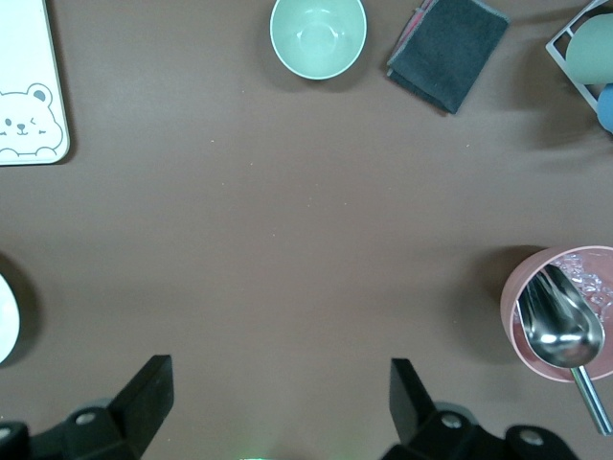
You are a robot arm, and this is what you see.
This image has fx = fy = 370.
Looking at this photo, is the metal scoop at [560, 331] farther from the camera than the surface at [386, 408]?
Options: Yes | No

No

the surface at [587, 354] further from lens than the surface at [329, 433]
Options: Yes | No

No

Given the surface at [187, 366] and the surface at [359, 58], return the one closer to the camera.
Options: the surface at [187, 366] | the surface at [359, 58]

the surface at [359, 58]

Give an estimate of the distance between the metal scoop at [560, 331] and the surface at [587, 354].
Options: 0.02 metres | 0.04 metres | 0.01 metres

0.04 metres

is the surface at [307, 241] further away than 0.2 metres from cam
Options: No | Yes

Yes

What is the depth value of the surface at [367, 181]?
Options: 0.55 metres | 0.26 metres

0.55 metres

